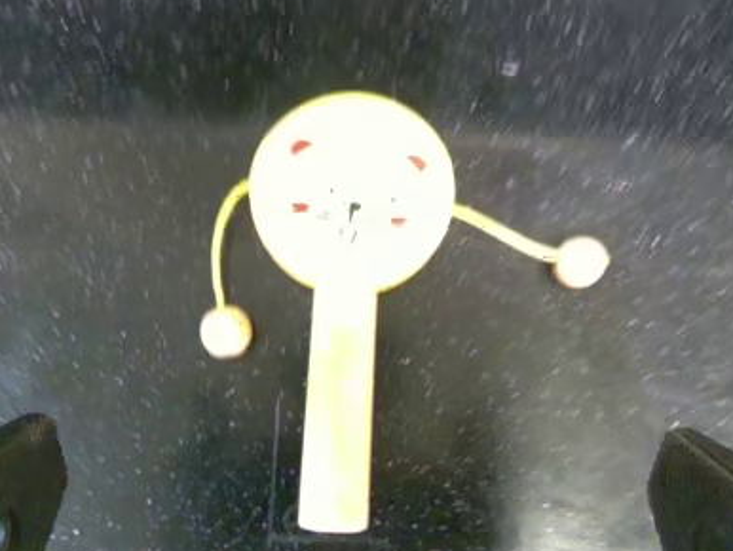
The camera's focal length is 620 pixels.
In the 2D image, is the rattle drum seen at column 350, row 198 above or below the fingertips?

Above

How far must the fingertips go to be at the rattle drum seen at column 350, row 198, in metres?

Around 0.067 m

